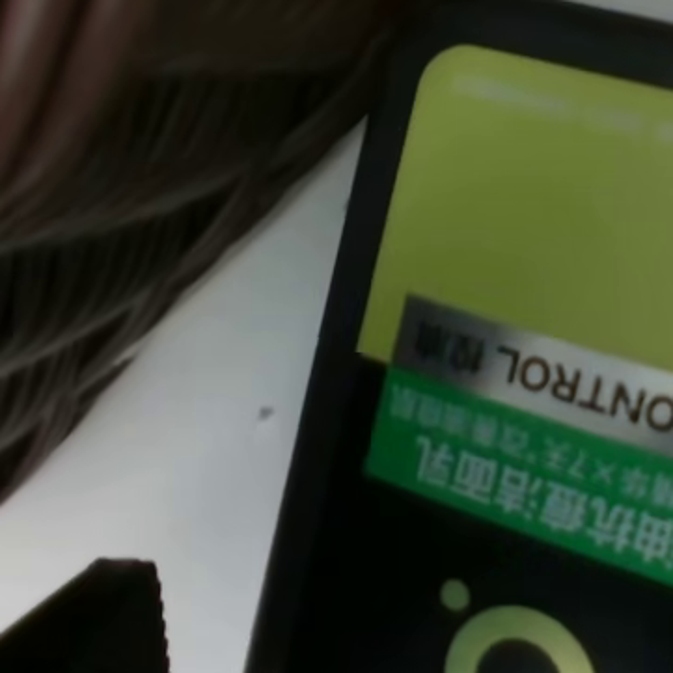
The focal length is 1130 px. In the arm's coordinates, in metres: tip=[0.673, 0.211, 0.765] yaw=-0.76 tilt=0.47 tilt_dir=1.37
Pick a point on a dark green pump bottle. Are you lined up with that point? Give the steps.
Dark green pump bottle: pixel (640, 345)
Going straight down, the gripper lands at: (530, 588)
Error right in the picture ≈ 0.014 m
Error up in the picture ≈ 0.027 m
Picture right, in the arm's axes = (cos(yaw), sin(yaw)) = (cos(-0.76), sin(-0.76)) = (0.725, -0.689)
Picture up, in the arm's axes = (-sin(yaw), cos(yaw)) = (0.689, 0.725)
Move = error right × picture right + error up × picture up = 0.014 × (0.725, -0.689) + 0.027 × (0.689, 0.725) = (0.029, 0.010) m
Goal = tip + move = (0.673, 0.211) + (0.029, 0.010) = (0.702, 0.221) m
Length of the move = √(0.029² + 0.010²) = 0.031 m
Lined up (within 0.02 m)? 0.031 ≥ 0.02, so no
